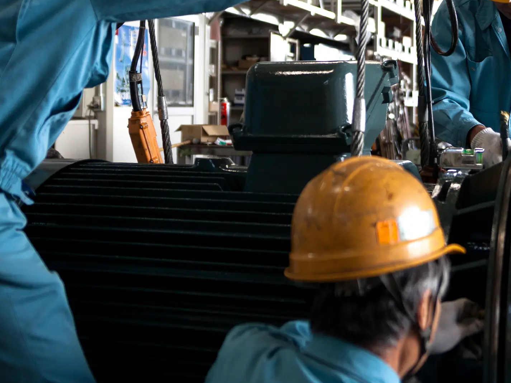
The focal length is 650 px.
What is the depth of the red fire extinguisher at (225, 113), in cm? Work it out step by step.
Endpoints: (224, 97), (224, 125)
Real span ≈ 30.3 cm
Span in pixels = 125 - 97 = 28 px
Distance = focal length × real span / span in pixels = 650 × 30.3 / 28 = 703.4 cm
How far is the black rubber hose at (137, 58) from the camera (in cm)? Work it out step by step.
Endpoints: (140, 21), (141, 110)
Real span ≈ 32.8 cm
Span in pixels = √((141 - 140)² + (110 - 21)²) = 89 px
Distance = focal length × real span / span in pixels = 650 × 32.8 / 89 = 239.6 cm
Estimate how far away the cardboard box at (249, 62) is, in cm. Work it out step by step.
Endpoints: (238, 68), (257, 55)
Real span ≈ 25.7 cm
Span in pixels = √((257 - 238)² + (68 - 55)²) = 23 px
Distance = focal length × real span / span in pixels = 650 × 25.7 / 23 = 726.3 cm
